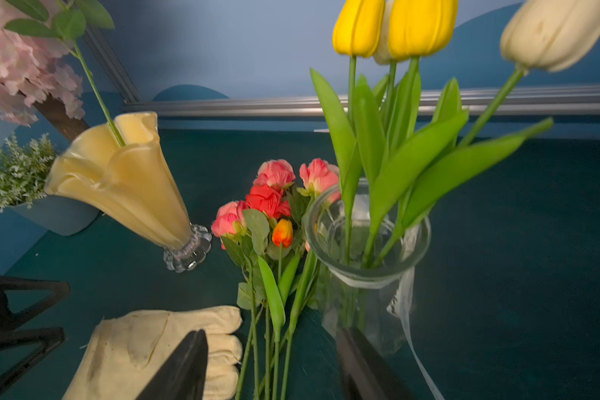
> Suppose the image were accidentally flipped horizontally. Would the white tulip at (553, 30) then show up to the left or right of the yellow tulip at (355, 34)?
left
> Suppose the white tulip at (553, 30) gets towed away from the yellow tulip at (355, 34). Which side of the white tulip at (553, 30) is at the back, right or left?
left
